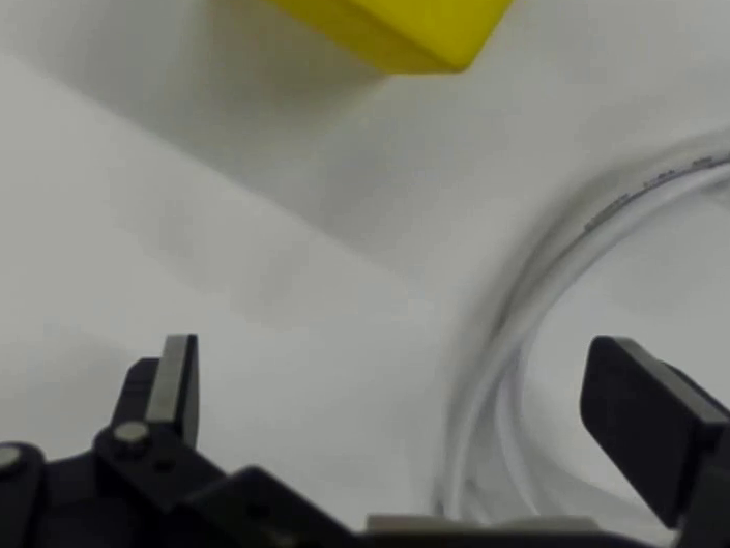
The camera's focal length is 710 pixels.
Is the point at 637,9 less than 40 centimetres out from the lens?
yes
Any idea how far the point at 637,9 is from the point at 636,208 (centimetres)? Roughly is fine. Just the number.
5
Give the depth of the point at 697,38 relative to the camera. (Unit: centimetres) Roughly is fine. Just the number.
18
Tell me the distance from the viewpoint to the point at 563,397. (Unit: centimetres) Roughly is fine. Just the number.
20
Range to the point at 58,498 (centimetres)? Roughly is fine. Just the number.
10
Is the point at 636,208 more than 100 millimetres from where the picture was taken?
yes
